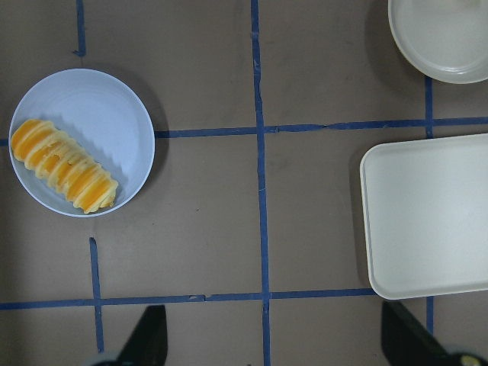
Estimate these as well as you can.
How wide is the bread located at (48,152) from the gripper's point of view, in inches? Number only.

2.5

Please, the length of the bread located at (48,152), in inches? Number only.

6.1

